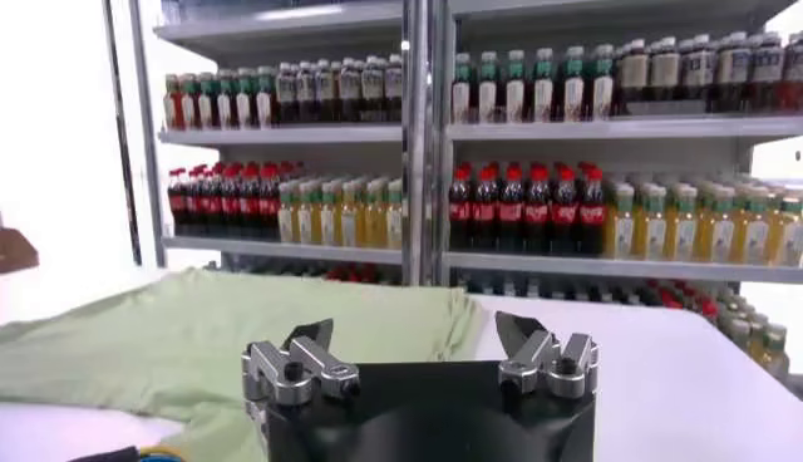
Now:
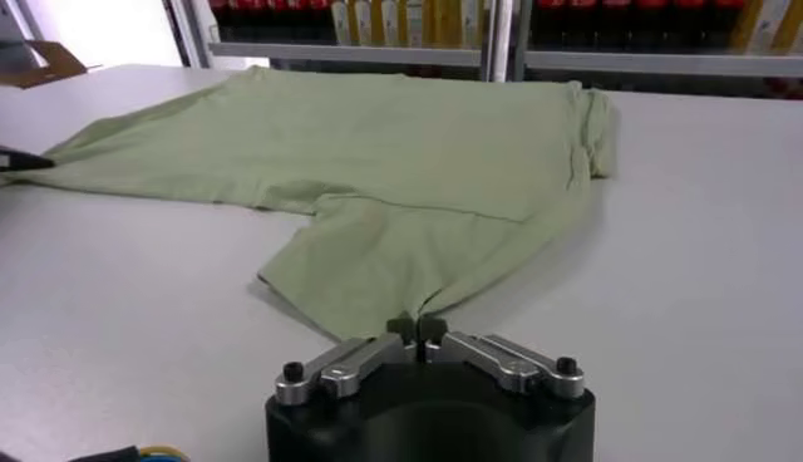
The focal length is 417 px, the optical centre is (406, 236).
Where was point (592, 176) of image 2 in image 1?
hidden
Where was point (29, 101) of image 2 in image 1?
out of view
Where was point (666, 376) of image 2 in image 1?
out of view
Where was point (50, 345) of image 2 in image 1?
out of view
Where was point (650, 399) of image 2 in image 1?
out of view
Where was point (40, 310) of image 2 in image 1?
out of view
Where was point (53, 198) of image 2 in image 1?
out of view
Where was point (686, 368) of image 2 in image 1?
out of view
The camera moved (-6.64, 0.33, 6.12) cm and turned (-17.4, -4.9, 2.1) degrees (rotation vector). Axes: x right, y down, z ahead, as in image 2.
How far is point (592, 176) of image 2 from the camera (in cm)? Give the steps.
Same point in image 1: hidden, so can't triangulate
Estimated depth ≈ 36.7 cm
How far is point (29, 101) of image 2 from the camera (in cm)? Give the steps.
Same point in image 1: out of view, so can't triangulate
Estimated depth ≈ 63.4 cm
